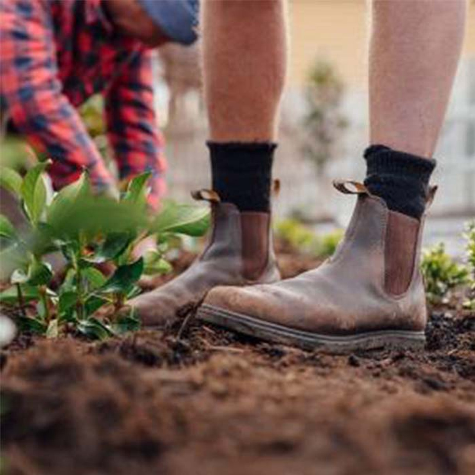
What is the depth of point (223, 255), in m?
2.506
